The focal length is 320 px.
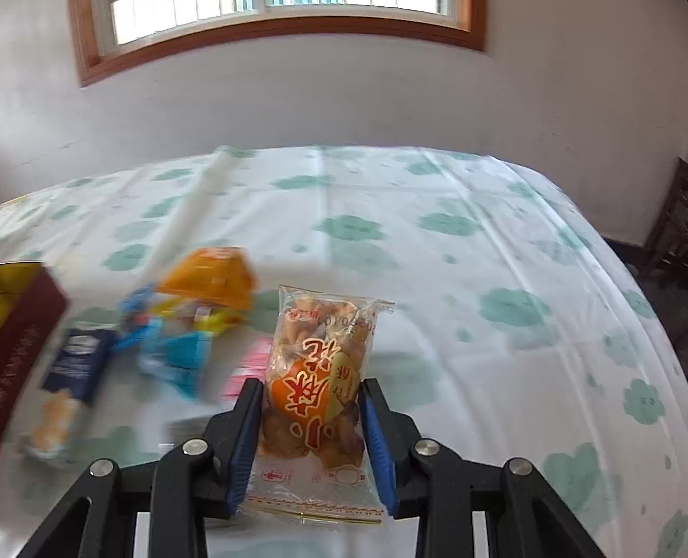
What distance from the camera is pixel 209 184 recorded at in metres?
0.375

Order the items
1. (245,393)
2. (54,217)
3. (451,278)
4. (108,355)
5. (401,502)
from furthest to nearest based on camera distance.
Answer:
1. (54,217)
2. (451,278)
3. (108,355)
4. (245,393)
5. (401,502)

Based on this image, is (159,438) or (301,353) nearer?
(301,353)

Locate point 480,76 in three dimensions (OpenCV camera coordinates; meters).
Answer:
(0.507, -0.730, 0.906)

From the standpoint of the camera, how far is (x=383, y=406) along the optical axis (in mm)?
96

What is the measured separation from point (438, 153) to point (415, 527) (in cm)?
51.7

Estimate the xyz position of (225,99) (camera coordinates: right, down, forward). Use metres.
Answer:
(-0.398, -0.649, 0.949)

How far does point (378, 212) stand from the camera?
1.090 ft

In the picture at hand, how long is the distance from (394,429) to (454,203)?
0.327 m

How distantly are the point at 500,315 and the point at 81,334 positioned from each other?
12.62 inches

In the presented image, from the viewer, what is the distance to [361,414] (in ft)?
0.347

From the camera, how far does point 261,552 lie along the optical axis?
10.7cm

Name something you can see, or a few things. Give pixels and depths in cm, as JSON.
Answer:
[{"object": "orange label", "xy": [321, 359], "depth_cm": 11.0}]

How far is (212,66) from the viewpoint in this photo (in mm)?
865

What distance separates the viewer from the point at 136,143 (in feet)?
3.297

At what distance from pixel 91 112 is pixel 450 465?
1523mm

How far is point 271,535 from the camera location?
0.115 m

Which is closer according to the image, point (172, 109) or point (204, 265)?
point (204, 265)
